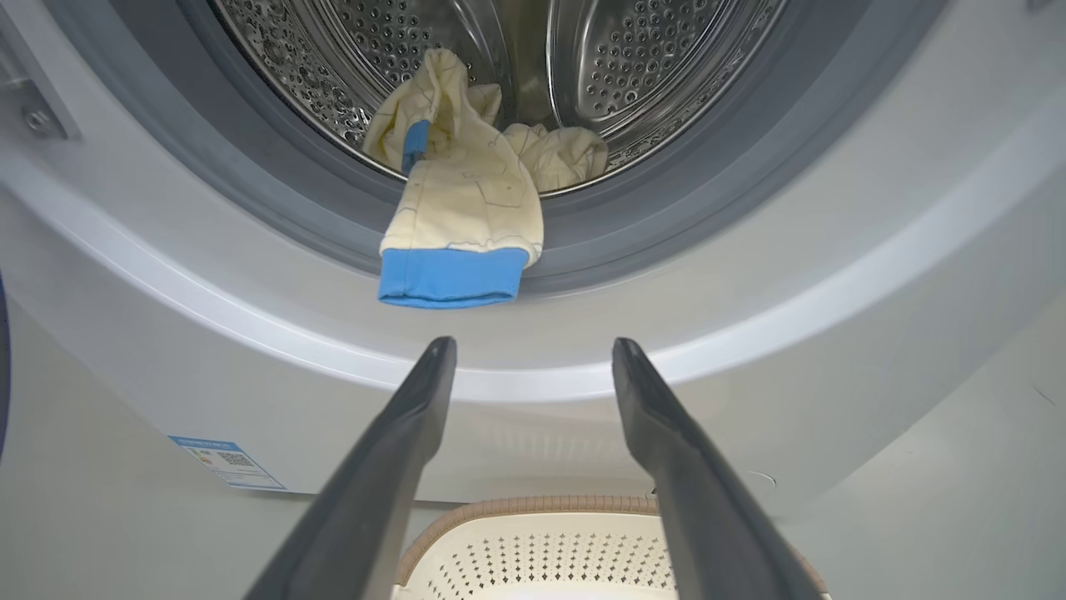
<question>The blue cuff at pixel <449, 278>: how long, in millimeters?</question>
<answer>66 mm</answer>
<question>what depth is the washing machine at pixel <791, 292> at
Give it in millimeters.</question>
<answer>222 mm</answer>
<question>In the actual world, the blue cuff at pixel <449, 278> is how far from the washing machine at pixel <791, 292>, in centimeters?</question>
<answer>18.3 cm</answer>
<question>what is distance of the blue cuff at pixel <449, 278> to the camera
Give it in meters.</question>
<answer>0.194 m</answer>
